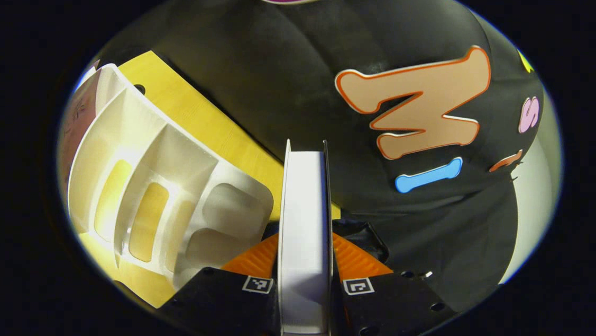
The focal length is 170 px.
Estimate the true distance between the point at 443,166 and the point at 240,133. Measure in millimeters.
roughly 684 mm
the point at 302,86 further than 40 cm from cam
nope
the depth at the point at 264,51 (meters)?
roughly 0.220 m
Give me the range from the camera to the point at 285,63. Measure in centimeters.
roughly 24.0 cm
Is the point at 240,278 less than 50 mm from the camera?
nope
